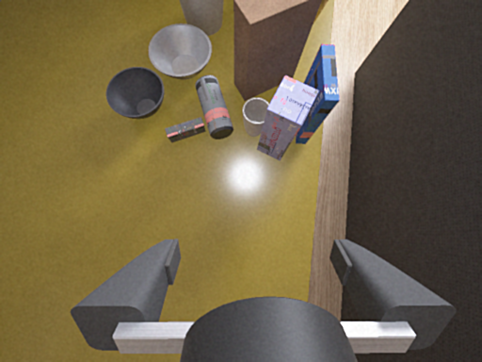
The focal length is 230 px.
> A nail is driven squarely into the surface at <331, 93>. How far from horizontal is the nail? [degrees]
90°
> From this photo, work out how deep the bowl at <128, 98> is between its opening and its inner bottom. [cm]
6 cm
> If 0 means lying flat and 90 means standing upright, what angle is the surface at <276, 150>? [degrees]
90°
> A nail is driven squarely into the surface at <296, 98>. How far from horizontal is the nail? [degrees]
90°
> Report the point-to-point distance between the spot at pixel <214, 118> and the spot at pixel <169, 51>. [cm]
23 cm
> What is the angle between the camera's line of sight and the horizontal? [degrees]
77°
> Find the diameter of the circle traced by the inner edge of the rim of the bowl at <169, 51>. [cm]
13 cm
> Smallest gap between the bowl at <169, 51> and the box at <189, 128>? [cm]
9 cm
